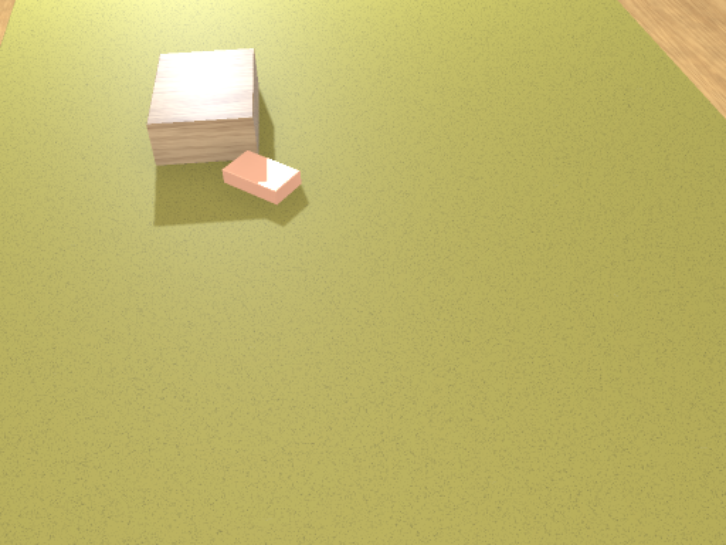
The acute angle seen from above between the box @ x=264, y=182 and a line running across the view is 34 deg.
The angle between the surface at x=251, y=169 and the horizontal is 0 deg.
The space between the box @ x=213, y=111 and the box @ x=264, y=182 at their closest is 0.6 centimetres.
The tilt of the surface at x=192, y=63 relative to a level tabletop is 0 deg.
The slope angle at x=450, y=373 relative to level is 0 deg.
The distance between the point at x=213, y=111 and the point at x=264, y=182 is 10.0 centimetres.
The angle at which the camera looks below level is 43 deg.
